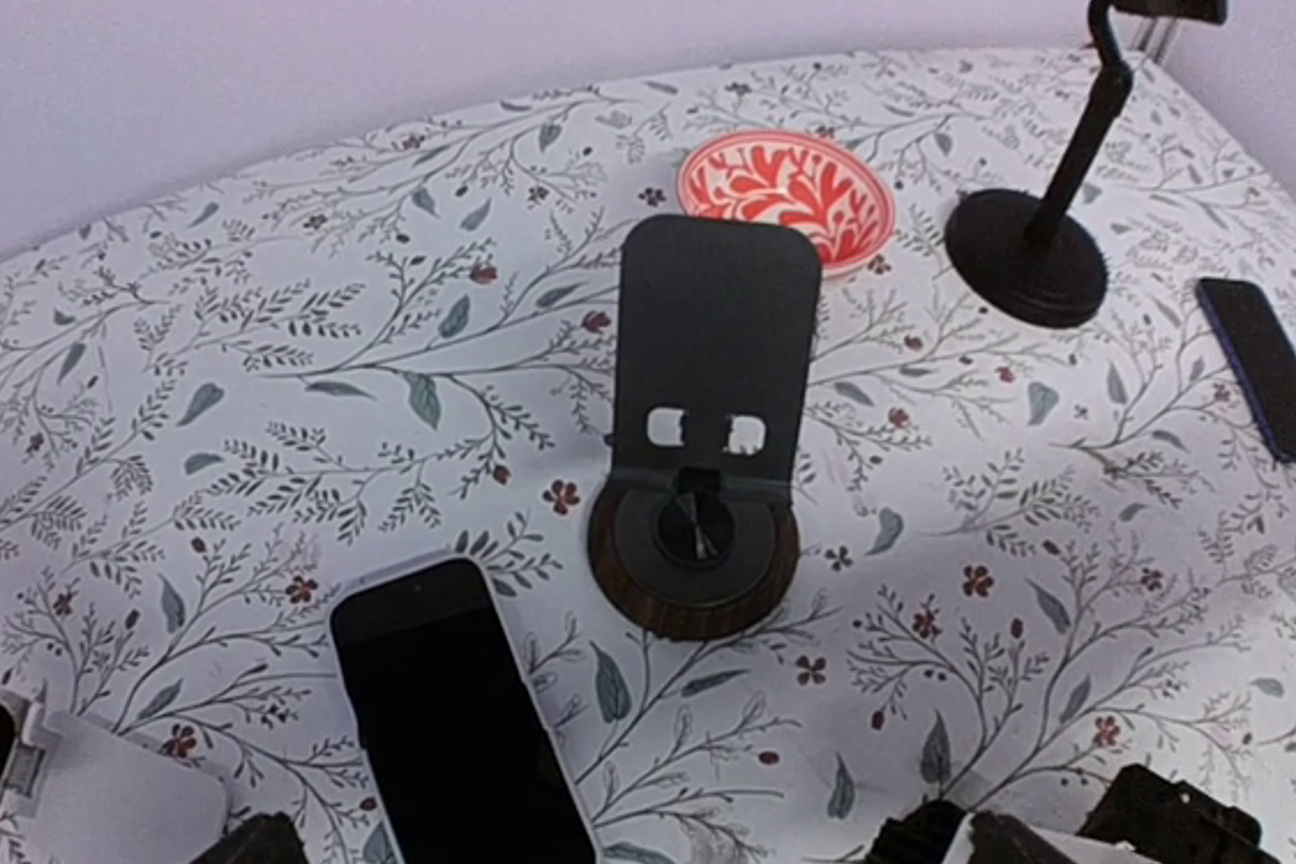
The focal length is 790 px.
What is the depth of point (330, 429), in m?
0.38
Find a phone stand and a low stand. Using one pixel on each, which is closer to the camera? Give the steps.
Phone stand: pixel (695, 542), depth ≈ 33.5 cm
Low stand: pixel (1018, 247), depth ≈ 43.1 cm
Comparison: 33.5 < 43.1
Closer: phone stand
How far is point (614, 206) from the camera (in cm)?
45.8
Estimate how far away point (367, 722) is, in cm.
29.3
